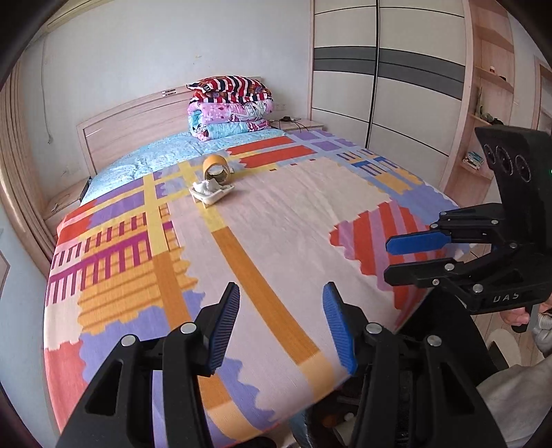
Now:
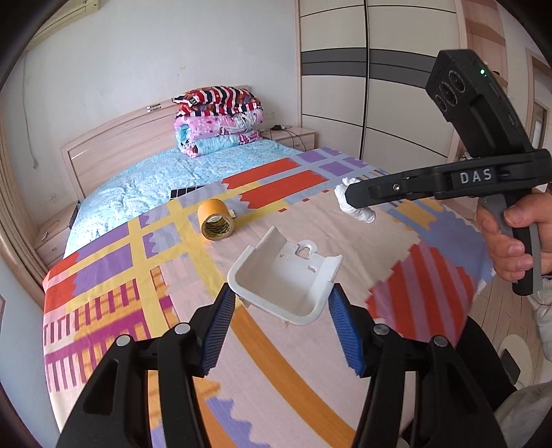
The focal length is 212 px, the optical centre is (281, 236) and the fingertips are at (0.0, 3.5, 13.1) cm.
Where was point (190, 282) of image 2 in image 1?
[189, 212]
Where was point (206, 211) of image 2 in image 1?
[209, 161]
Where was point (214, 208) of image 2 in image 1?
[216, 159]
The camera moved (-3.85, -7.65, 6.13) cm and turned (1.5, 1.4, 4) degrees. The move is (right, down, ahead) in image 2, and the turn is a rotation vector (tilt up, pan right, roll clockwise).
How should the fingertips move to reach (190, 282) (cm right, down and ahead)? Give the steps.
Same point in image 1: (189, 212)
Lens distortion: too large to triangulate
Depth by eye ≈ 24.1 cm
Right of the camera ≈ -11.3 cm
Down from the camera ≈ 5.8 cm
Offset = (right, down, depth) − fingertips = (-11.3, 5.8, 24.1) − (0.0, 3.5, 13.1) = (-11.3, 2.3, 11.0) cm
Would closing now pinch that exact spot? no
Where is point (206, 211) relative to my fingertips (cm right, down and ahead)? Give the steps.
Same point in image 1: (209, 161)
Lens distortion: too large to triangulate
Depth by eye ≈ 27.4 cm
Right of the camera ≈ -10.2 cm
Down from the camera ≈ -3.3 cm
Offset = (right, down, depth) − fingertips = (-10.2, -3.3, 27.4) − (0.0, 3.5, 13.1) = (-10.2, -6.8, 14.3) cm
Would closing now pinch that exact spot? no
